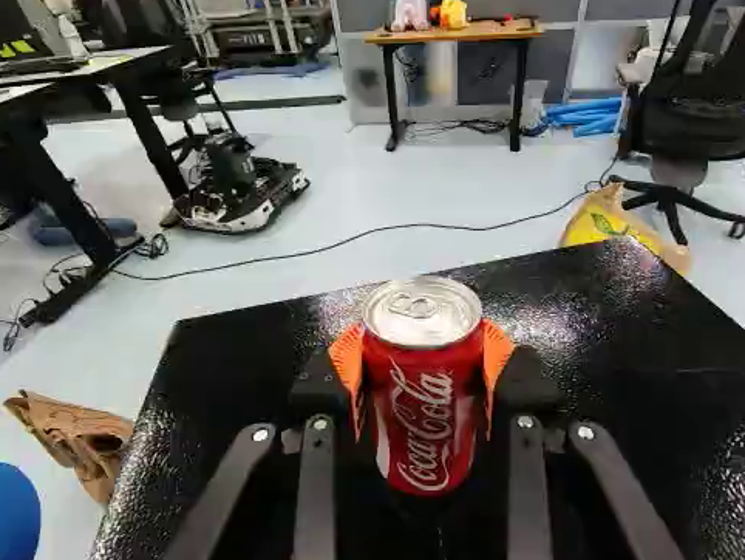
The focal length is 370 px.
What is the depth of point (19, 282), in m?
1.69
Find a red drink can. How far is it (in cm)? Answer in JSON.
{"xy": [424, 336], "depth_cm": 13.9}
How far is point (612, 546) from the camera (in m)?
0.10
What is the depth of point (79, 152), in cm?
291.2
